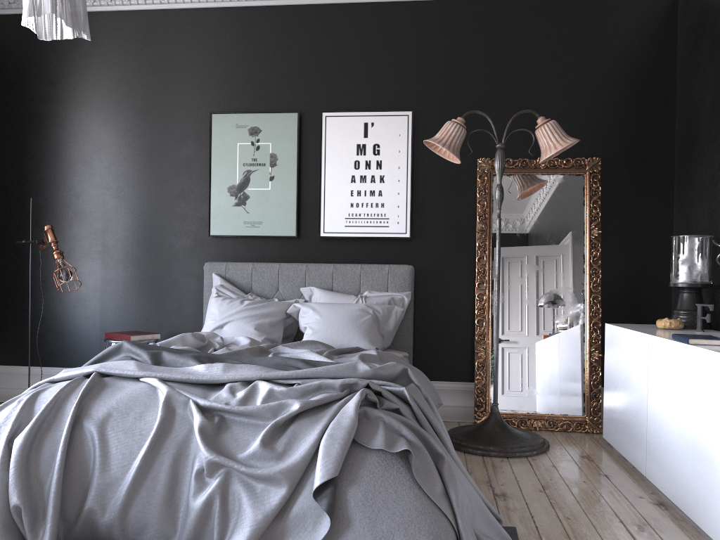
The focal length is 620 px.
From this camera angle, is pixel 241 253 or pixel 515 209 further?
pixel 241 253

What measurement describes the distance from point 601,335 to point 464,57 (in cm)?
256

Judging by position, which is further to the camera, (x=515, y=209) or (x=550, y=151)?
(x=515, y=209)

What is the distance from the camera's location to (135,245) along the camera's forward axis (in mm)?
5540

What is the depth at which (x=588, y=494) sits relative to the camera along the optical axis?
3474 millimetres

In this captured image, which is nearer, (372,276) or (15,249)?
(372,276)

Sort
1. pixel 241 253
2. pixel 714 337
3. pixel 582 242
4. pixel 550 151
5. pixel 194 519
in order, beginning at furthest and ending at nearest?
pixel 241 253, pixel 582 242, pixel 550 151, pixel 714 337, pixel 194 519

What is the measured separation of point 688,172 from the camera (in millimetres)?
4739

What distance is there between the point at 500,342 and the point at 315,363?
2203 millimetres

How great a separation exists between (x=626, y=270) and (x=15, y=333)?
5359 mm

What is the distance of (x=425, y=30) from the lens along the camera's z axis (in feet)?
17.2

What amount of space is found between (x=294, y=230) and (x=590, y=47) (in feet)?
9.38

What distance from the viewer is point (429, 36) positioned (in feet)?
17.2

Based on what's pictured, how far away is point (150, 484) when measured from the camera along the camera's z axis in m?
2.54

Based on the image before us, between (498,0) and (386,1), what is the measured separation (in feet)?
3.05

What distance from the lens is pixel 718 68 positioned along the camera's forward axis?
4.26 m

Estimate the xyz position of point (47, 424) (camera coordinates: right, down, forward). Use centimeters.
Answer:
(-136, 62, 272)

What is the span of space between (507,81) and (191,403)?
150 inches

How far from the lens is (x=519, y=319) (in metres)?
5.02

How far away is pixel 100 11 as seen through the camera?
18.3 feet

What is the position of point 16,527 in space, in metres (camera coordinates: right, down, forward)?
(-1.36, 0.97, 2.47)

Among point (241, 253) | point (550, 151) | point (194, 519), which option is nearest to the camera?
point (194, 519)

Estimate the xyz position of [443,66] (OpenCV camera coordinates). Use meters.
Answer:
(0.70, -1.81, 5.22)
